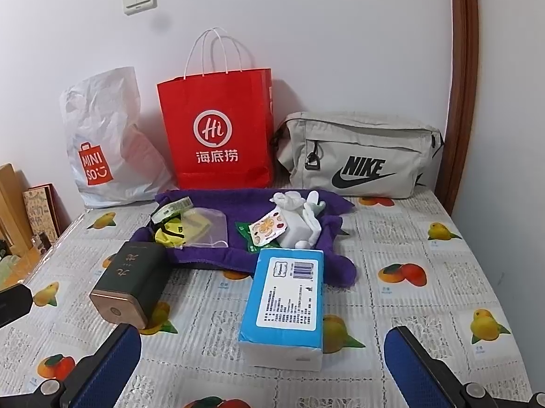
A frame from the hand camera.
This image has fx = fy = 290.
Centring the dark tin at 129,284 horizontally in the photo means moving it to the right.
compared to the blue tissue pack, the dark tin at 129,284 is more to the left in this shot.
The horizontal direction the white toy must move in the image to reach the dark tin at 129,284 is left.
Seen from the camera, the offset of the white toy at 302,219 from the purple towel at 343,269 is 0.053 metres to the left, 0.080 metres up and 0.069 metres forward.
